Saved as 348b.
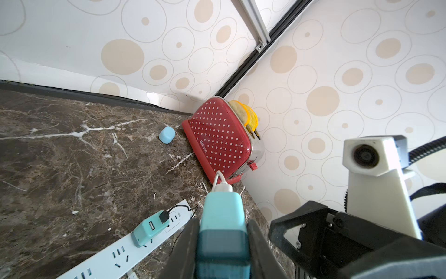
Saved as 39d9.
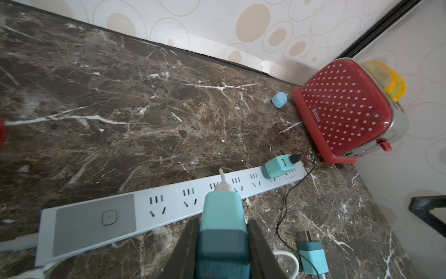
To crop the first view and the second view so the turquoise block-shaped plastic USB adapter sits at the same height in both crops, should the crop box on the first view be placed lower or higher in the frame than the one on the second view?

Lower.

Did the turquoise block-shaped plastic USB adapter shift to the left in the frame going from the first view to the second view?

No.

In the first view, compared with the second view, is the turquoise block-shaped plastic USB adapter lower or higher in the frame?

Lower.

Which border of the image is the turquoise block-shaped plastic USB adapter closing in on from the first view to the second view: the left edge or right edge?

Right edge.

